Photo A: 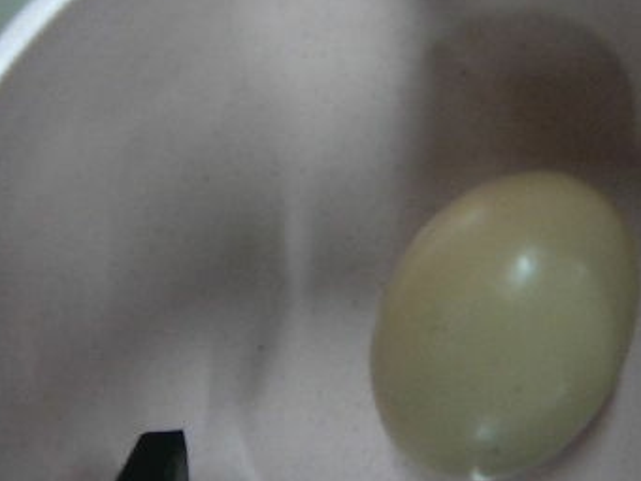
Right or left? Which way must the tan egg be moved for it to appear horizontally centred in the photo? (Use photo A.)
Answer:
left
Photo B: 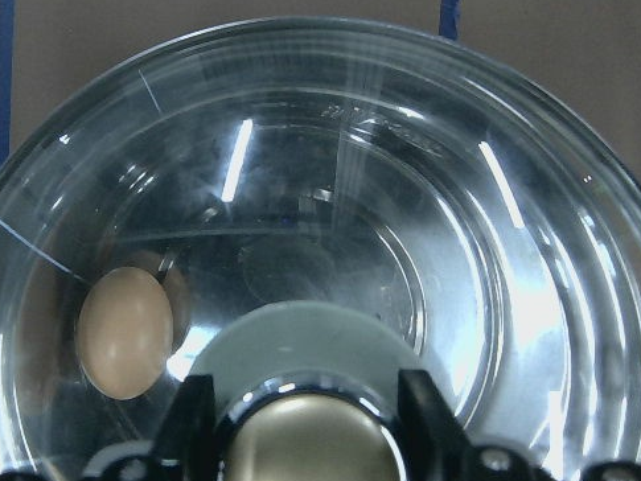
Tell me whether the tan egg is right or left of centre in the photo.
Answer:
left
